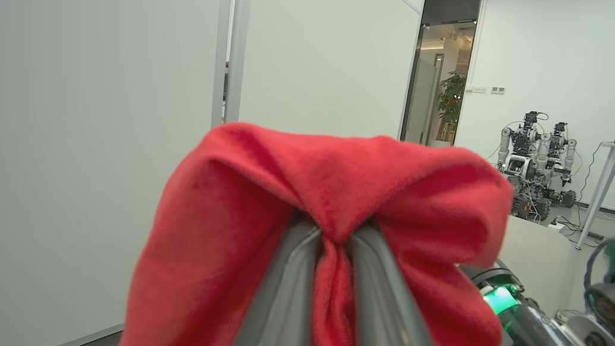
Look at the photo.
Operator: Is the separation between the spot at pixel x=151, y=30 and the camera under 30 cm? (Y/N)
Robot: N
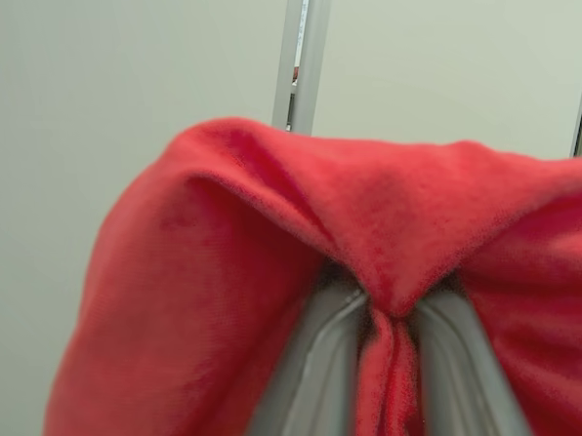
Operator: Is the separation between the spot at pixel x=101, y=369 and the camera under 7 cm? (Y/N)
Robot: N
